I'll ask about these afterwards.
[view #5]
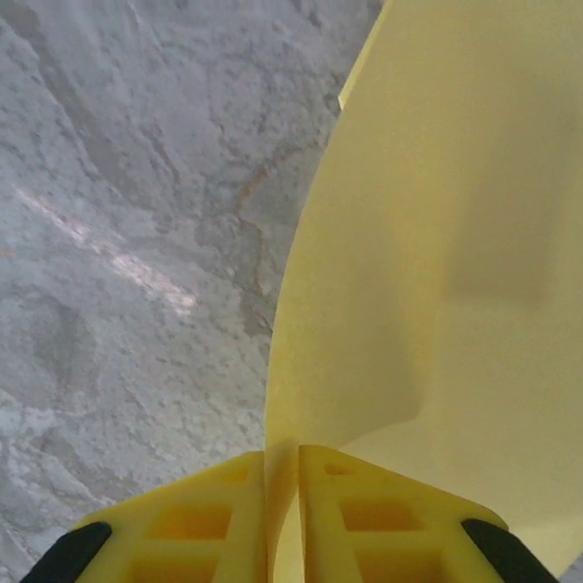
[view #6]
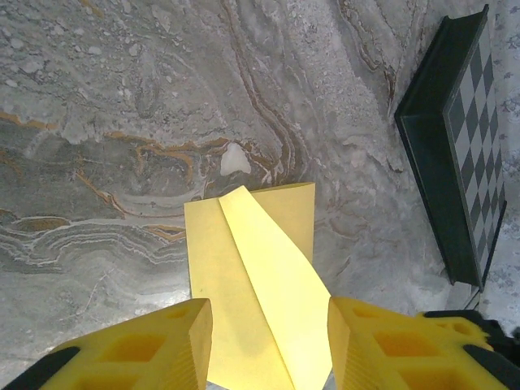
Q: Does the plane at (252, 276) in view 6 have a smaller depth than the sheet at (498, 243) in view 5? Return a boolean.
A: false
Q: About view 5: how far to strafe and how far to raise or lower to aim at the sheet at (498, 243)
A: right: 1.6 inches, up: 1.6 inches
